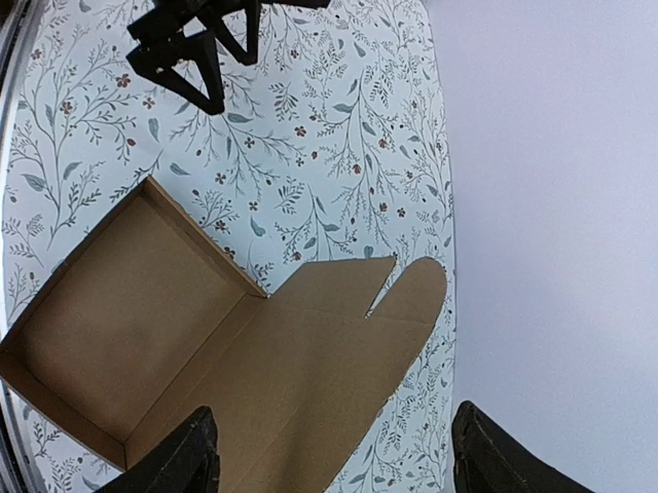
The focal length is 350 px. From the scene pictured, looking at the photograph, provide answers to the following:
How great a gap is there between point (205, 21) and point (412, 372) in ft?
1.932

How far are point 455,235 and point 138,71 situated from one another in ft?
1.928

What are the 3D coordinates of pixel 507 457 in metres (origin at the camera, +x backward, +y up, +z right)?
(-0.060, -0.047, 0.039)

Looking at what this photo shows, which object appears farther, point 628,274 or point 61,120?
point 628,274

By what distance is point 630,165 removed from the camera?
35.9 centimetres

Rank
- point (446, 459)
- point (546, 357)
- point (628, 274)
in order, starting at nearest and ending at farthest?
1. point (628, 274)
2. point (546, 357)
3. point (446, 459)

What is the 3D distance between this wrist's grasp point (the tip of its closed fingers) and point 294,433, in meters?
0.090

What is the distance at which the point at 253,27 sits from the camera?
276 millimetres

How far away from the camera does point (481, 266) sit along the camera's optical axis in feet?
1.945

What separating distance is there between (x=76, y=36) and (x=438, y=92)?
63.8 centimetres

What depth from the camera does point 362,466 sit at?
1.663 feet

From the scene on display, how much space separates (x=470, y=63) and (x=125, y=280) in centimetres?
68.2

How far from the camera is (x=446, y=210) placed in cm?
63.2

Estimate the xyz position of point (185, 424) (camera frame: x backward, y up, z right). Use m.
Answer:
(-0.077, -0.046, -0.037)

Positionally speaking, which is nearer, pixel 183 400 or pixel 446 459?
pixel 183 400

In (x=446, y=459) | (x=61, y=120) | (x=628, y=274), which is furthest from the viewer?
(x=446, y=459)

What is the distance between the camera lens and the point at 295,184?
1.530ft

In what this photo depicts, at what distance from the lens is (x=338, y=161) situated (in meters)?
0.506

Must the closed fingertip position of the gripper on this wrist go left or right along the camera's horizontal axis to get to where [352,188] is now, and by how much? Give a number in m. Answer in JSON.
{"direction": "right", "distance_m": 0.031}

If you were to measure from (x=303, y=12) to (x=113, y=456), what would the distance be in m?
0.665

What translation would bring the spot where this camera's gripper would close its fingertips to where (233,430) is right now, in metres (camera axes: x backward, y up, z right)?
(-0.112, -0.072, -0.066)

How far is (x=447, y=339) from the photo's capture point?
0.623 m

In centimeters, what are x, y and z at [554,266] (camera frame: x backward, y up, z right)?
(-47.1, -3.5, 35.0)

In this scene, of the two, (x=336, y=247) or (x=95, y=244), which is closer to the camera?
(x=95, y=244)

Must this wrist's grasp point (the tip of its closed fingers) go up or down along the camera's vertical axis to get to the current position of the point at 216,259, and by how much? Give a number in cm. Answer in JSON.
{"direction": "up", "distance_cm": 3.6}

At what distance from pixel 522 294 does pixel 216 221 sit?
482mm

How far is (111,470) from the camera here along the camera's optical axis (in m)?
0.308
